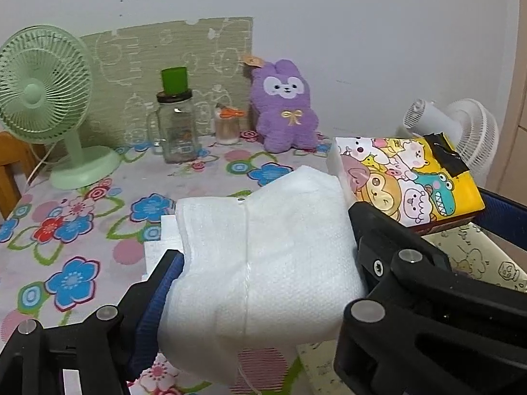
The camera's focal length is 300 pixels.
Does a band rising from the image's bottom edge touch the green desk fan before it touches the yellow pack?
No.

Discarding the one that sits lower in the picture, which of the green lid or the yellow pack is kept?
The green lid.

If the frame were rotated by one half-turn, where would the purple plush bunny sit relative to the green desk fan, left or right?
Left.

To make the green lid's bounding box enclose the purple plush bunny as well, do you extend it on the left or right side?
Right.

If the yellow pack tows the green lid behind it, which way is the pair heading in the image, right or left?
Right.

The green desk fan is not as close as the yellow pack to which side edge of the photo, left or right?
Right.

